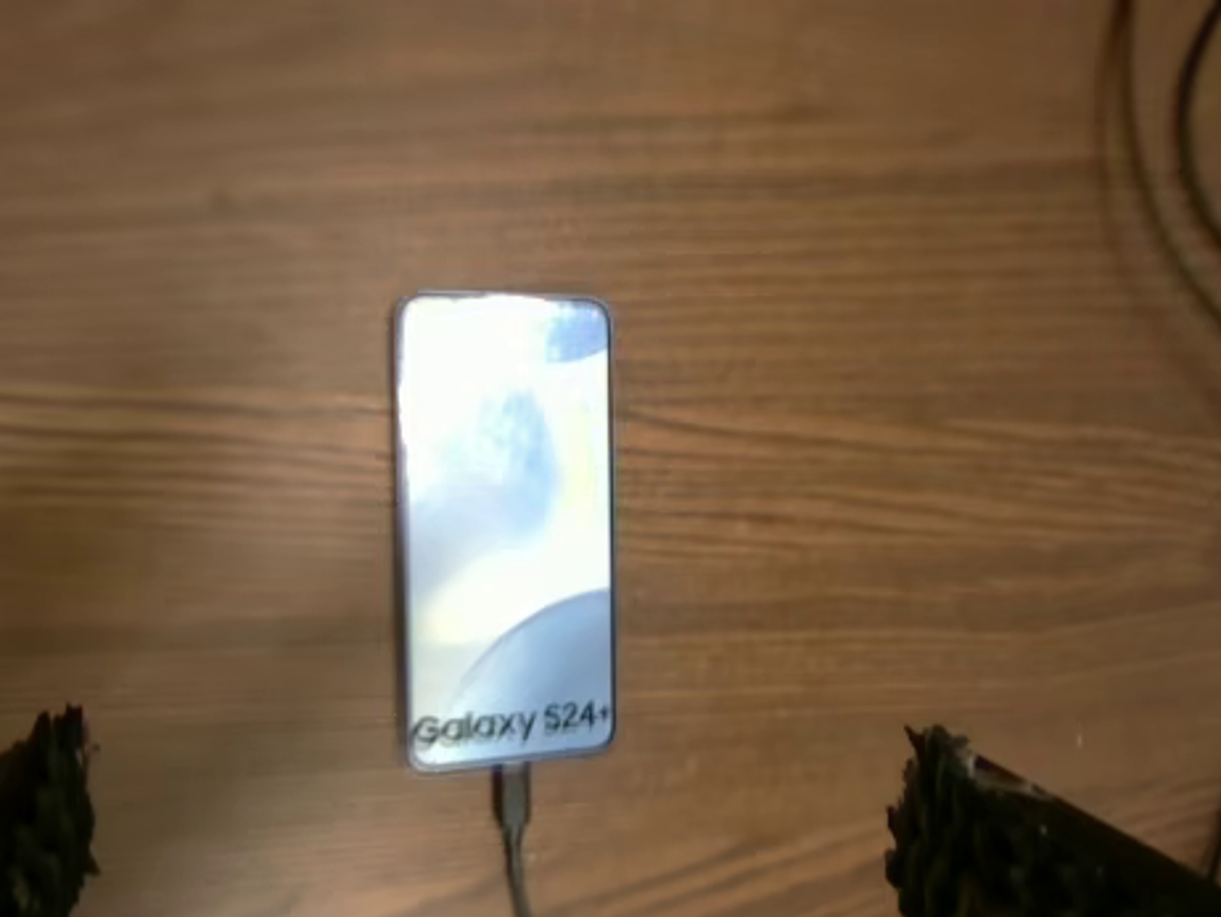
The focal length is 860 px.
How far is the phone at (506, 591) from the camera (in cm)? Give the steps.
Actual span ≈ 15.7 cm
Opposite edges: (501, 295), (509, 760)
Span in the image = √((509 - 501)² + (760 - 295)²) = 465 px
Distance from the camera = focal length × actual span / span in the image = 860 × 15.7 / 465 = 29.0 cm
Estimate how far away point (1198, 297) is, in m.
0.398
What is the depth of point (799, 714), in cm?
33.6
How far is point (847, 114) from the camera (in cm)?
34.0
